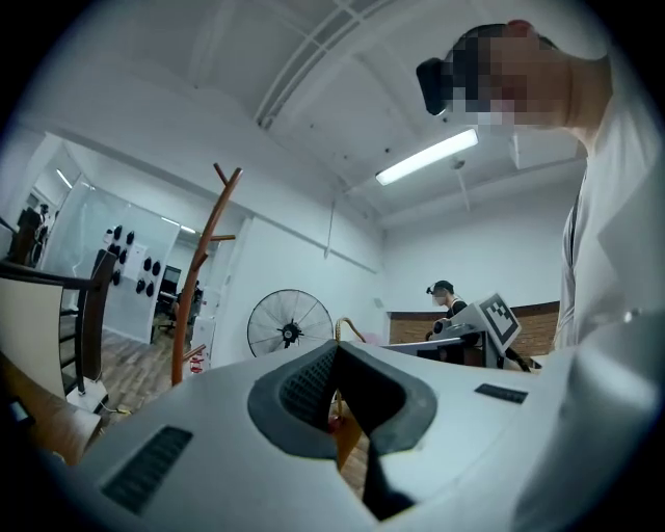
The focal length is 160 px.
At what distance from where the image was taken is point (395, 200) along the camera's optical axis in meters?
2.614

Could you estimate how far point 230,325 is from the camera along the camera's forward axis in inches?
48.91

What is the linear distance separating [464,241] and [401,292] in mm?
1358

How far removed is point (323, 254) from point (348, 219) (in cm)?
83.4

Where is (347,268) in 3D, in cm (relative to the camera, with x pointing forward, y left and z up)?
(245.4, -21.3, -7.1)

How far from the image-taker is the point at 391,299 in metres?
2.762

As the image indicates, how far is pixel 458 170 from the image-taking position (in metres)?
1.466

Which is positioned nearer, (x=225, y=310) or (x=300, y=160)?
(x=225, y=310)

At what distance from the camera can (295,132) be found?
5.645 feet

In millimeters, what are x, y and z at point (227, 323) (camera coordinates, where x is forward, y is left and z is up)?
(1229, 982, -549)

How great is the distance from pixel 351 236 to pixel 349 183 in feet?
2.765

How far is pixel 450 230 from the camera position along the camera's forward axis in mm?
2250

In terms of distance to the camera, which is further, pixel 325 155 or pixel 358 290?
pixel 358 290

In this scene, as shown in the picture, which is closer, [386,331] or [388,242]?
[386,331]

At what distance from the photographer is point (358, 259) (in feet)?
8.542

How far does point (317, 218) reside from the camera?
213.2cm

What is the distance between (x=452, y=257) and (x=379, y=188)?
1632 millimetres

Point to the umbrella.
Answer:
(348, 442)
